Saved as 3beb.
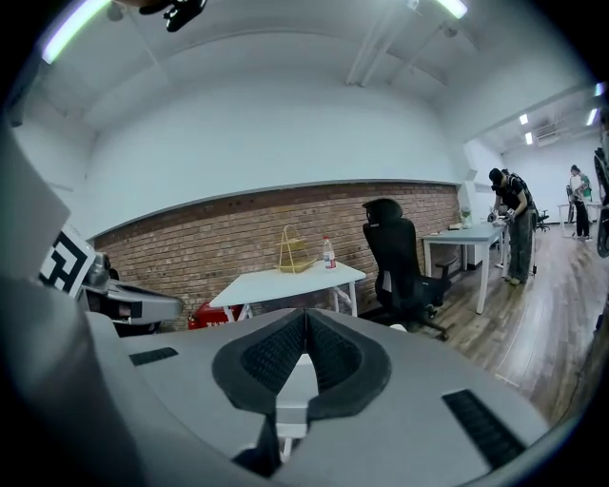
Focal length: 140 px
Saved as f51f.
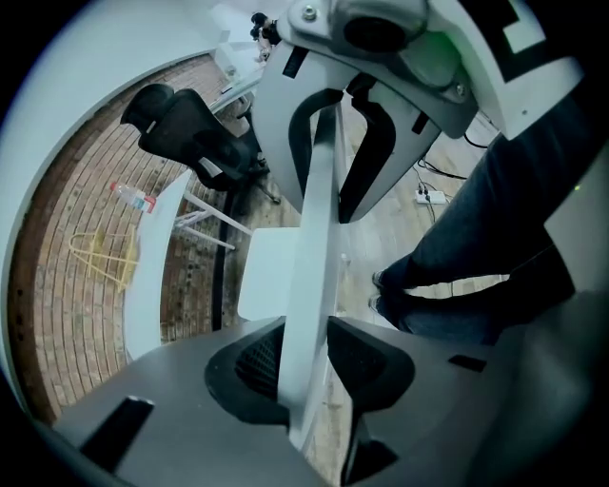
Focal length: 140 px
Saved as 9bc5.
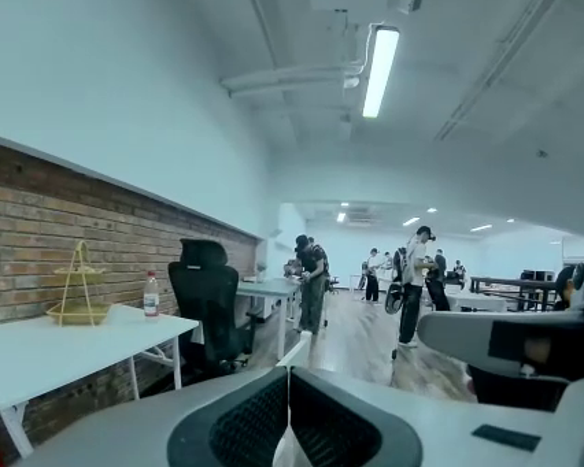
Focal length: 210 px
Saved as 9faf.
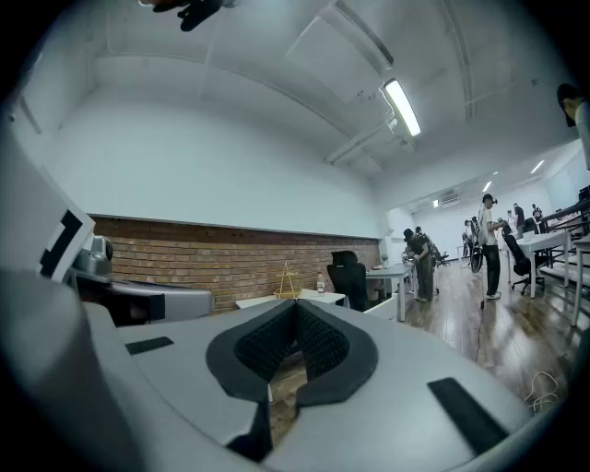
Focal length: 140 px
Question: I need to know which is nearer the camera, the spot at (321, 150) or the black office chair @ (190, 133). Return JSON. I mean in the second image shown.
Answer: {"value": "spot at (321, 150)"}

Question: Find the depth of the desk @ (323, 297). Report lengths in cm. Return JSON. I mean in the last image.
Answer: {"value_cm": 116.1}

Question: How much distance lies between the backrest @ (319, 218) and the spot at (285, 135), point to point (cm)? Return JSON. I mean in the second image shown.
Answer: {"value_cm": 5.1}

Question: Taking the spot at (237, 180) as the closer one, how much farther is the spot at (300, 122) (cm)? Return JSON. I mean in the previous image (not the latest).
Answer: {"value_cm": 76.6}

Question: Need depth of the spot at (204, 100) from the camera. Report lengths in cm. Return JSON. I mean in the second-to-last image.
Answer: {"value_cm": 157.4}

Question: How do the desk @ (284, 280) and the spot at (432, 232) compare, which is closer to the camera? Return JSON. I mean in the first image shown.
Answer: {"value": "desk @ (284, 280)"}

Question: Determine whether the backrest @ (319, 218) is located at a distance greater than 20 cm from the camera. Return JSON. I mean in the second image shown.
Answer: {"value": false}

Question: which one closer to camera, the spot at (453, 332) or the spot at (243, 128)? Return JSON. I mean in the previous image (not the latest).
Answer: {"value": "spot at (453, 332)"}

